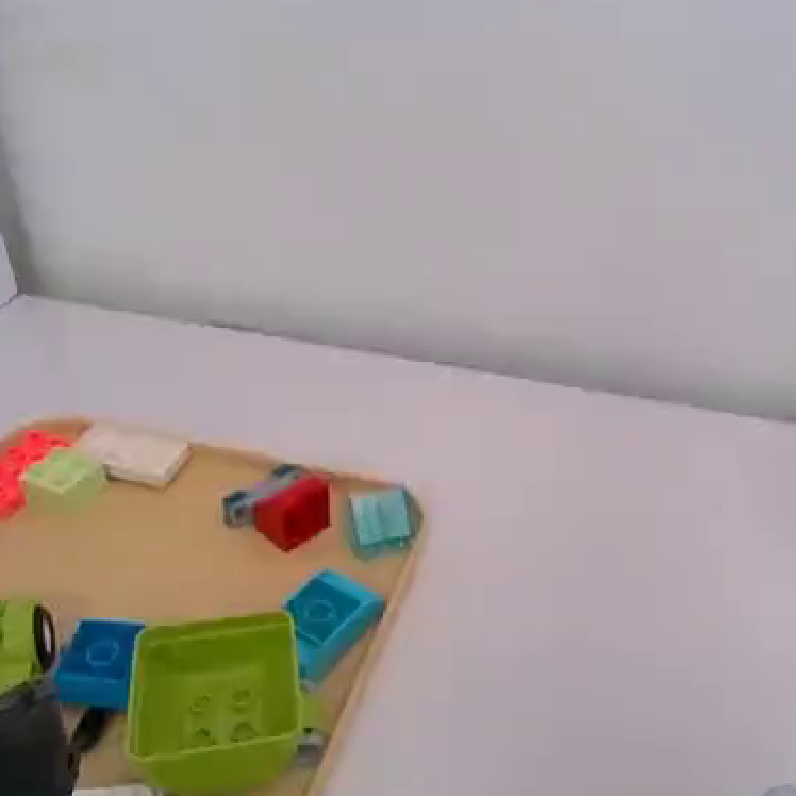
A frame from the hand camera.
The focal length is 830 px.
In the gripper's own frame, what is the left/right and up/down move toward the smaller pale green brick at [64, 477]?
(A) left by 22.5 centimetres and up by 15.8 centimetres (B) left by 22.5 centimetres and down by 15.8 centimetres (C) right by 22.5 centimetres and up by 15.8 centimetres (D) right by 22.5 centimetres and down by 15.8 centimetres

B

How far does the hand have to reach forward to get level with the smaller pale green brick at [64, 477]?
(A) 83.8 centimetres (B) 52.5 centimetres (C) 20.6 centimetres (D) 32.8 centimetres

D

